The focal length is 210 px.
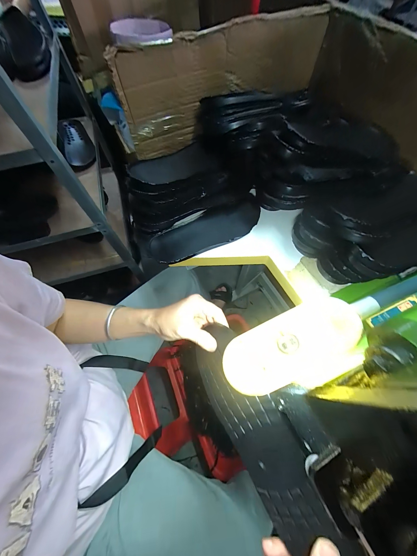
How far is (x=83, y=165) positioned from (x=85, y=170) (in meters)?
0.017

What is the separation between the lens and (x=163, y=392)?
3.184 ft

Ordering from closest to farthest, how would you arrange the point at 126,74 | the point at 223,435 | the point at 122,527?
1. the point at 122,527
2. the point at 126,74
3. the point at 223,435

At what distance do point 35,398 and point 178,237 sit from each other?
1.161 ft

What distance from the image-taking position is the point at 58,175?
0.491 metres

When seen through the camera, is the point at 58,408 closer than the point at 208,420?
Yes

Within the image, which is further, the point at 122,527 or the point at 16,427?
the point at 122,527

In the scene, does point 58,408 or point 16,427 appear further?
point 58,408

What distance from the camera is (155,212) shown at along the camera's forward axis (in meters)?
0.456

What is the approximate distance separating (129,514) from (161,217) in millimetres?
565

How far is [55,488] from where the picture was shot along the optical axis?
0.249 m

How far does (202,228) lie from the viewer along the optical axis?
49.4 cm

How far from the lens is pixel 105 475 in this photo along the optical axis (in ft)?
1.130

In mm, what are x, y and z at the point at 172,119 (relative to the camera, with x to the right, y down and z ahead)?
(-85, -371, 498)

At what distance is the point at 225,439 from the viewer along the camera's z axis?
0.750 metres

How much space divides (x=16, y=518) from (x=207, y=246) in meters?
0.435

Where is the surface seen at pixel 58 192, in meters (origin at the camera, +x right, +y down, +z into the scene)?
(-0.465, -0.264, 0.660)

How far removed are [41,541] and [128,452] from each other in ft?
0.589

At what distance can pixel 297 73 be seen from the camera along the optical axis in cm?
54.7

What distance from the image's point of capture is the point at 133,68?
16.84 inches

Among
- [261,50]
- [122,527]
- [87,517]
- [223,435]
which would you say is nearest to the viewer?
[87,517]

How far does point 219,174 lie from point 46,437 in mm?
498

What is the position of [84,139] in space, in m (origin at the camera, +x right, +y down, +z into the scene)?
(-0.468, -0.524, 0.805)
